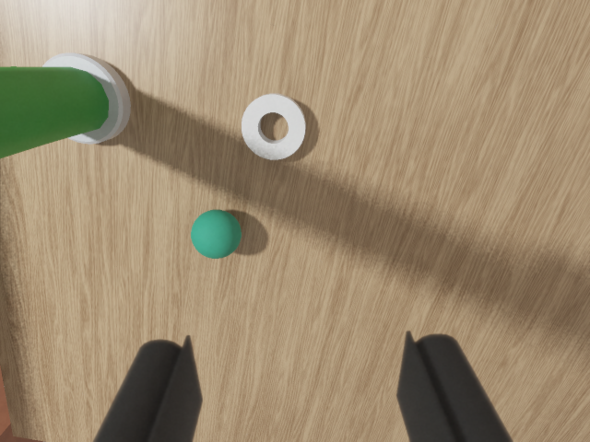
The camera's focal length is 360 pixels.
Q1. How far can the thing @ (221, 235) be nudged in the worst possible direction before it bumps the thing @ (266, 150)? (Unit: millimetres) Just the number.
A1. 75

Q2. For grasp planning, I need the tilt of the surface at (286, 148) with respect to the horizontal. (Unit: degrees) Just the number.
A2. 0

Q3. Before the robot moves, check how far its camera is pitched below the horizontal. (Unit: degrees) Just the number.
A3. 67

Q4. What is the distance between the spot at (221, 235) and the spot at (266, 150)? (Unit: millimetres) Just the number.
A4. 103

